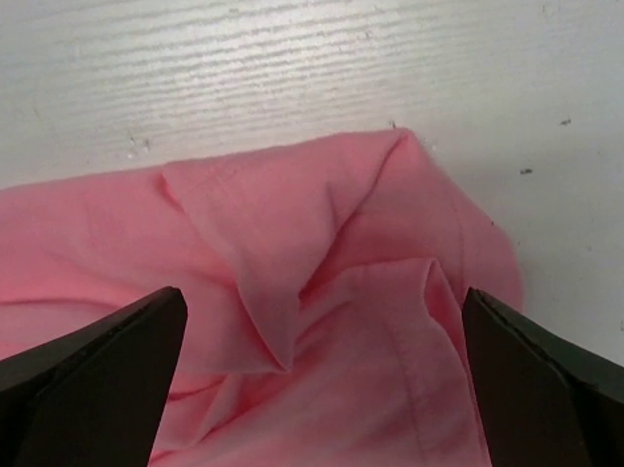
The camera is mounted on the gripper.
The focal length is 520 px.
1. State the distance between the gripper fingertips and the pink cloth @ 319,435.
85 millimetres.
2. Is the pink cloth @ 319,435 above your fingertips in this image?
No.
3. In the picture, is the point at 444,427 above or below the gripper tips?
Below.
